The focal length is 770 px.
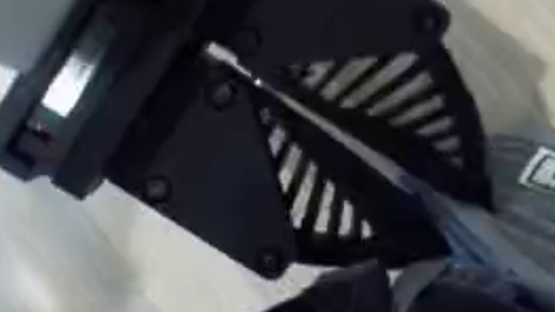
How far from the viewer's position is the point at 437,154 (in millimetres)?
221

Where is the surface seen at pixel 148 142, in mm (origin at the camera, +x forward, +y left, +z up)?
(204, 32, 3)

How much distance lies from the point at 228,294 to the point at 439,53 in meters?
0.187

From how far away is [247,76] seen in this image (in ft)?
0.677

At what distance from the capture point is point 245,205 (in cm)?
20.6

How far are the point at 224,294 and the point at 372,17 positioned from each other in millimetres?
193

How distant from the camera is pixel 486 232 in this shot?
21.5cm

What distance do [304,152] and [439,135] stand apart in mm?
39

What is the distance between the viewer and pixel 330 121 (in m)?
0.215

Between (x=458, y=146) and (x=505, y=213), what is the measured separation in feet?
0.086

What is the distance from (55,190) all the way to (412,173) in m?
0.231

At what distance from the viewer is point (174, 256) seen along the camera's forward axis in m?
0.370

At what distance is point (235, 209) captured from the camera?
207mm

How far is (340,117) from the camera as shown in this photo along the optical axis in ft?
0.703

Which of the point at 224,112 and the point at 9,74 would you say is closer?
the point at 224,112

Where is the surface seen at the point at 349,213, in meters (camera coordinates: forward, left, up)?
(0.228, -0.021, -0.017)

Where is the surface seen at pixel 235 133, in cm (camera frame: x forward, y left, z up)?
(20.4, 1.0, 0.5)

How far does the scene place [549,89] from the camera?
0.294 metres

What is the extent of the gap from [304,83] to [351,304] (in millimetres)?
71
